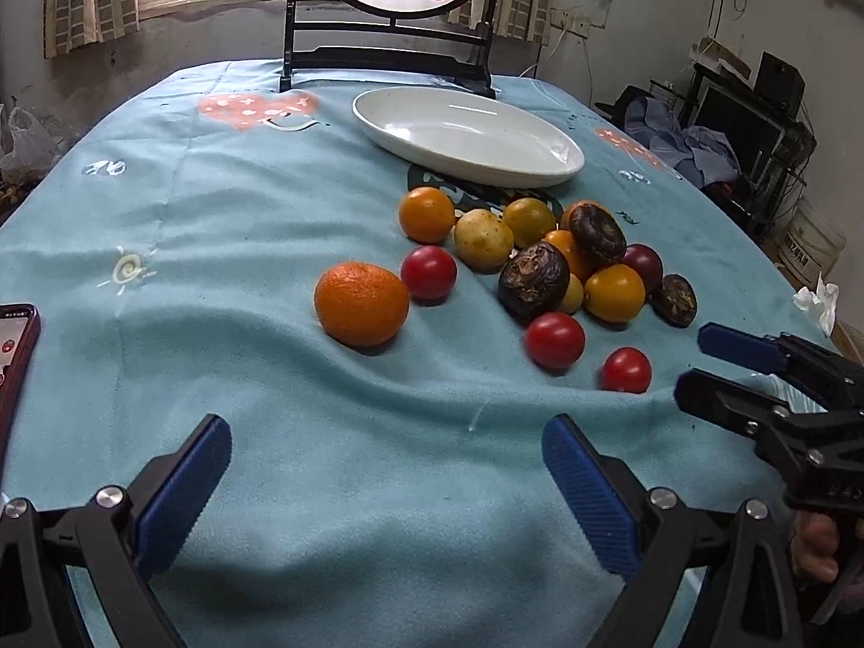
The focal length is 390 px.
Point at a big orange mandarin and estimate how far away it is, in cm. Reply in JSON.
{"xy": [362, 303], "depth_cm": 16.9}
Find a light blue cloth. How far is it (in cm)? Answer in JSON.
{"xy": [386, 555], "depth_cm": 10.6}
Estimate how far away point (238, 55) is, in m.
0.98
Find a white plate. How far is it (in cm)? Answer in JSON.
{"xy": [464, 136], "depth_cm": 41.1}
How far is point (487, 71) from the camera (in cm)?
57.7
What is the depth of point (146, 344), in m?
0.17
